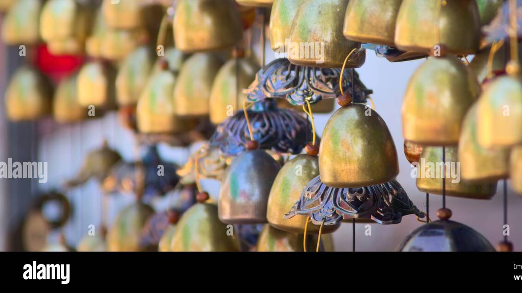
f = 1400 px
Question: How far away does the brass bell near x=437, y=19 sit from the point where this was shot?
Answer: roughly 0.731 metres

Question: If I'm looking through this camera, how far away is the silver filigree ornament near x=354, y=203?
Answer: roughly 0.819 metres

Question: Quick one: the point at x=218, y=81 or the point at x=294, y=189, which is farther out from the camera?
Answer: the point at x=218, y=81

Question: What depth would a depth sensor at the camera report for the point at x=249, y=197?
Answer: roughly 0.887 metres

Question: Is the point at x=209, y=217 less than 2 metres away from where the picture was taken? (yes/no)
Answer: yes

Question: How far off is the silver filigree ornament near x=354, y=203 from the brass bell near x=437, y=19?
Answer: roughly 0.143 metres

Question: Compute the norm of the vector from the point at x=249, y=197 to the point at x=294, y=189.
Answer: roughly 0.046 metres

